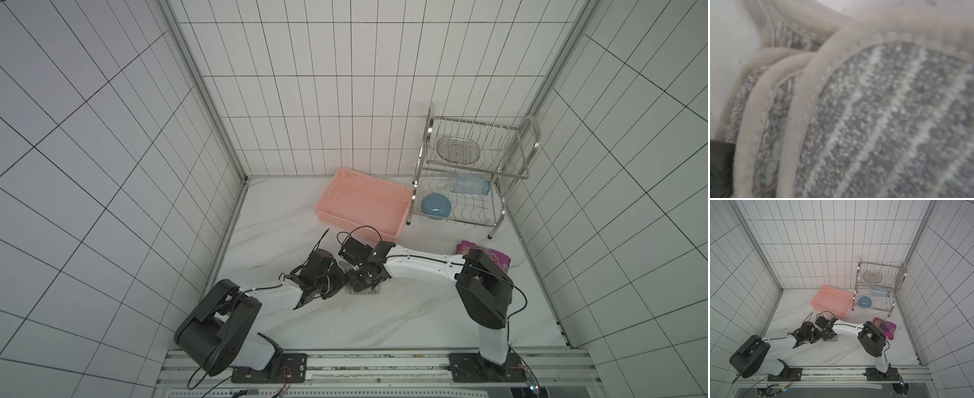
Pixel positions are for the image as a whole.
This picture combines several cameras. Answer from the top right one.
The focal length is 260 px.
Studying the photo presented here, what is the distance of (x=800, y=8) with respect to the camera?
99 millimetres

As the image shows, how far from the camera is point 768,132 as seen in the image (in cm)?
8.6

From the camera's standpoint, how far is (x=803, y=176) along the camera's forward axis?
0.094m

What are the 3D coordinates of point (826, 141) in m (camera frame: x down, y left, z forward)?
(0.015, 0.006, 0.093)

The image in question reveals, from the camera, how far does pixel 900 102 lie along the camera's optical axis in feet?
0.308

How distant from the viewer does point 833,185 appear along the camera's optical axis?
9.5cm

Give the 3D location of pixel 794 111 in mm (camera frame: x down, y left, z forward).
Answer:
(4, 17, 88)

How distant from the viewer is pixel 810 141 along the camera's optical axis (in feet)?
0.301

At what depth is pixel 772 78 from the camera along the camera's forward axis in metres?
0.088

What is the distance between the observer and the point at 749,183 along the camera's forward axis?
8.5cm

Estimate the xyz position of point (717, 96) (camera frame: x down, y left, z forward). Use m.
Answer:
(-0.001, 0.052, 0.102)

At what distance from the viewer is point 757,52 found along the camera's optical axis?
10.2 cm
